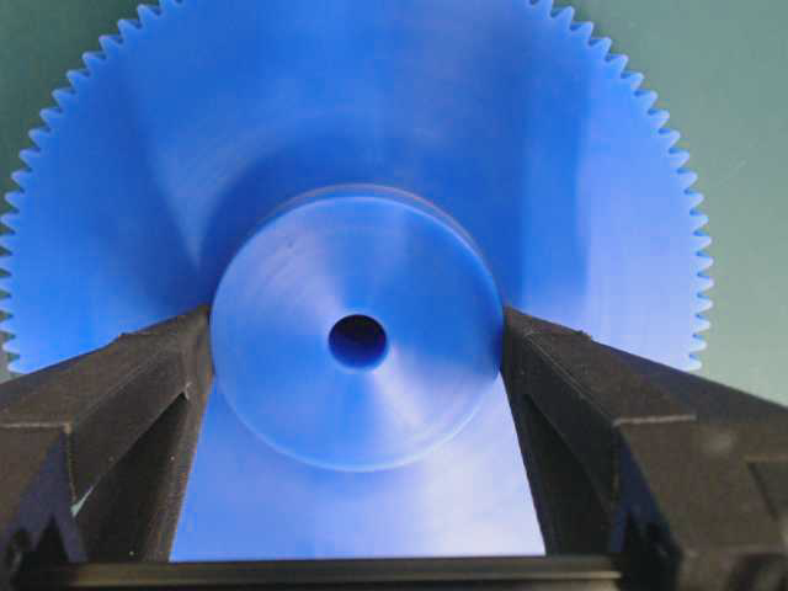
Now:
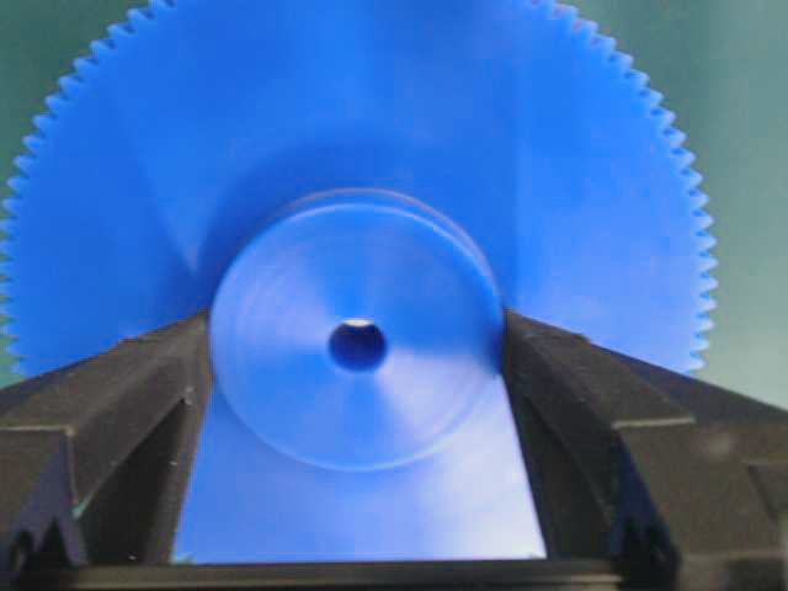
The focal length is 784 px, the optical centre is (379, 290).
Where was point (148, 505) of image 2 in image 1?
on the gripper
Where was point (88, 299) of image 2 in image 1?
out of view
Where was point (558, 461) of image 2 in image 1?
on the gripper
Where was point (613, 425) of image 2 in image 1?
on the gripper
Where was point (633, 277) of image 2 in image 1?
out of view
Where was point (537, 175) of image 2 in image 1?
out of view
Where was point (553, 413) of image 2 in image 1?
on the gripper
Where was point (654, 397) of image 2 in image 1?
on the gripper
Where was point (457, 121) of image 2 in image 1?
out of view
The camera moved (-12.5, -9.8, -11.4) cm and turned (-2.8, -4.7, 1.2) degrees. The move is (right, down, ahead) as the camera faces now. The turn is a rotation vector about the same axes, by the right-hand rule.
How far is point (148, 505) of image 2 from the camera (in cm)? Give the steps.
In image 1: it moves with the camera, so can't triangulate
Estimated depth ≈ 13.2 cm
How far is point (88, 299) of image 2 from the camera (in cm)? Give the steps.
In image 1: out of view, so can't triangulate
Estimated depth ≈ 17.9 cm
